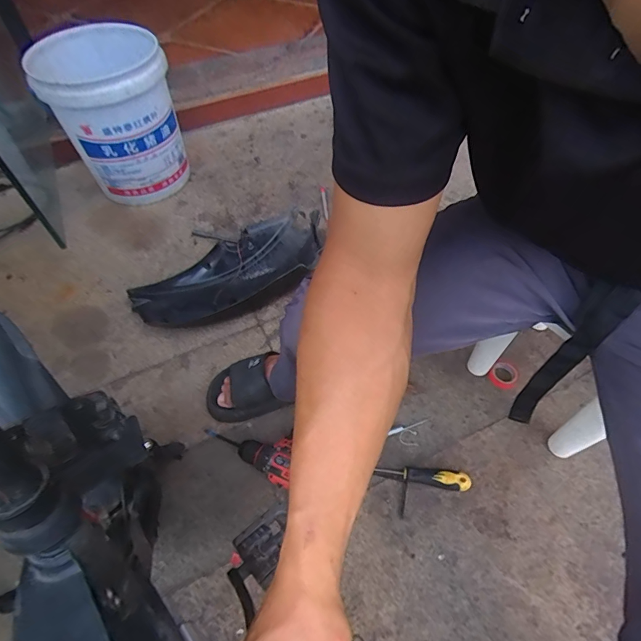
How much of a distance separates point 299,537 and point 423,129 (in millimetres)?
262

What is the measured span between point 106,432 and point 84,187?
1006mm

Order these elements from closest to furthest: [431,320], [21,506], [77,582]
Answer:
1. [21,506]
2. [77,582]
3. [431,320]

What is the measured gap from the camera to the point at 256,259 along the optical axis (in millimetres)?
962

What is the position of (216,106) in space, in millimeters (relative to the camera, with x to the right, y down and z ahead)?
(-326, -669, 1256)

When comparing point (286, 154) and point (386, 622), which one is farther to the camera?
point (286, 154)

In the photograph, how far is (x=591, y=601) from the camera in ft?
1.955

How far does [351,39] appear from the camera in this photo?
20.4 centimetres

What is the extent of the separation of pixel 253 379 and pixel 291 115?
3.207 ft

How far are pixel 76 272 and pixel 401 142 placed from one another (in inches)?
36.64

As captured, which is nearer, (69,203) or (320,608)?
(320,608)

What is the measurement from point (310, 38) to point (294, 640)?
5.527ft

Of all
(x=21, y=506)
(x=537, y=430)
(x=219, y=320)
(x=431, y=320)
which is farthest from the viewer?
(x=219, y=320)

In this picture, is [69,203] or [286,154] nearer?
[69,203]

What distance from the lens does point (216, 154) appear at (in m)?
1.223

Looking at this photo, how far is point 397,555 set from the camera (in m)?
0.635

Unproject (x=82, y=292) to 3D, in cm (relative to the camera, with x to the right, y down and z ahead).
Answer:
(-53.2, -6.3, 90.1)

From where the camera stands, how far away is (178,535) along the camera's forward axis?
0.649 meters

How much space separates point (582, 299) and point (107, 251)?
976 millimetres

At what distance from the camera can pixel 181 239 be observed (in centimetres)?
101.2

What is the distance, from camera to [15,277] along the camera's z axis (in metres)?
0.937

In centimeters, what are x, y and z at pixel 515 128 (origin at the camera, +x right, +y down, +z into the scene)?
(10.9, -10.8, 22.6)

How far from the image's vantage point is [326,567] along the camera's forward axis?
10.34 inches
